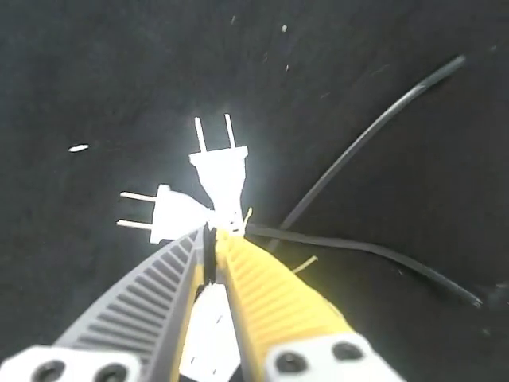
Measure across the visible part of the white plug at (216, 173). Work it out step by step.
Actual size ≈ 1.9 cm
Endpoints: (198, 173), (245, 175)
Apparent size = √((245 − 198)² + (175 − 173)²) = 47 px
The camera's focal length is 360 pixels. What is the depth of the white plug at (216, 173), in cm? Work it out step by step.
Distance = focal length × actual size / apparent size = 360 × 1.9 / 47 = 14.6 cm
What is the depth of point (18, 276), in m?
0.150
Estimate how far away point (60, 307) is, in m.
0.156
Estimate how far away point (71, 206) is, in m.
0.144
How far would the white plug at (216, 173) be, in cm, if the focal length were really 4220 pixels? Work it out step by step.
Distance = focal length × actual size / apparent size = 4220 × 1.9 / 47 = 170.6 cm
